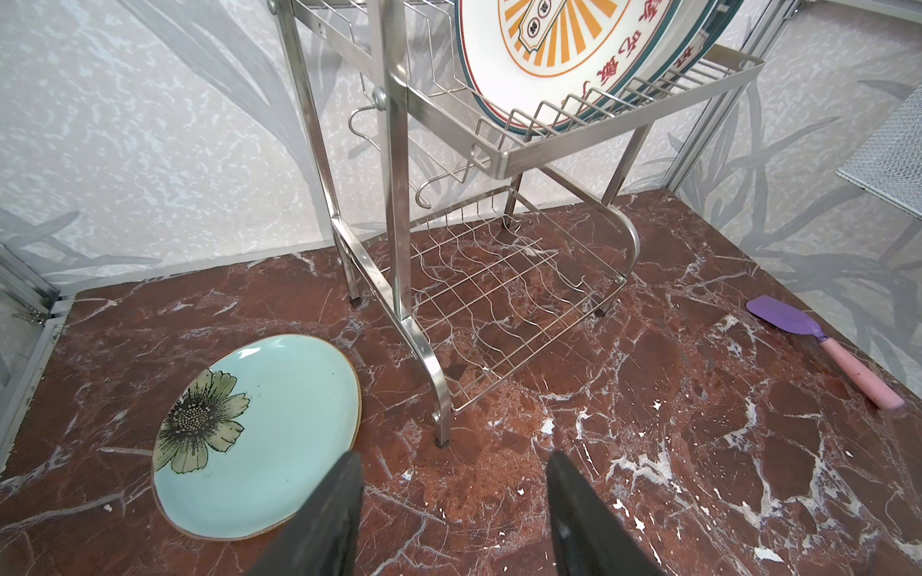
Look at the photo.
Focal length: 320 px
**Sharing only one half of the picture, left or right, which half would mostly leave out the flower at (197, 426)?**
Right

**A hand reaching in from which edge of the photo is more likely to knock the flower at (197, 426), left or right?**
Left

